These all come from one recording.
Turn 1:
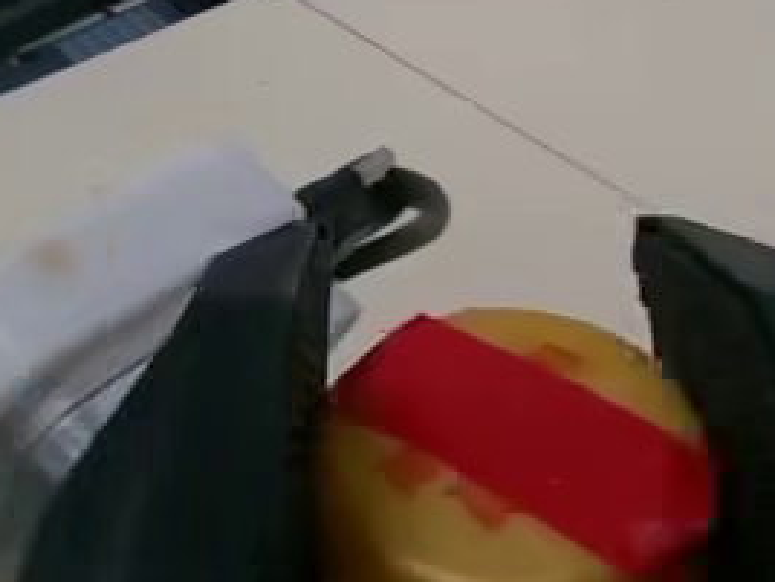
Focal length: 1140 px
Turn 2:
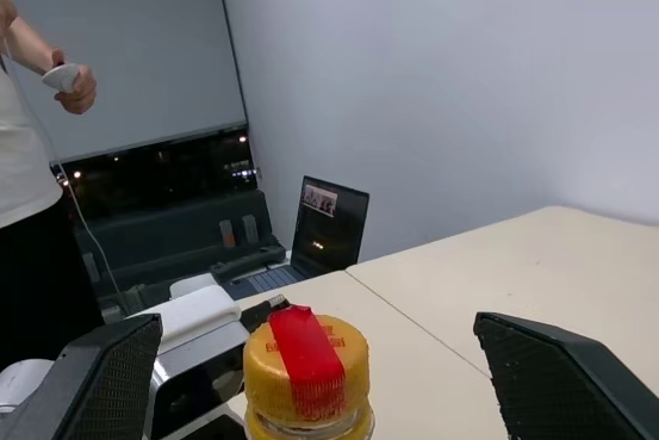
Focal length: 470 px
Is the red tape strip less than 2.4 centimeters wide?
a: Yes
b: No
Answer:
a: Yes
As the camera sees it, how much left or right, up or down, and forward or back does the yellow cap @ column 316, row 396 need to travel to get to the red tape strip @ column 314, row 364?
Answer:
left 0.0 centimeters; up 0.6 centimeters; forward 0.1 centimeters
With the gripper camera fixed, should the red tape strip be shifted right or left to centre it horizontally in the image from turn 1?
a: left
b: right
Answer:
a: left
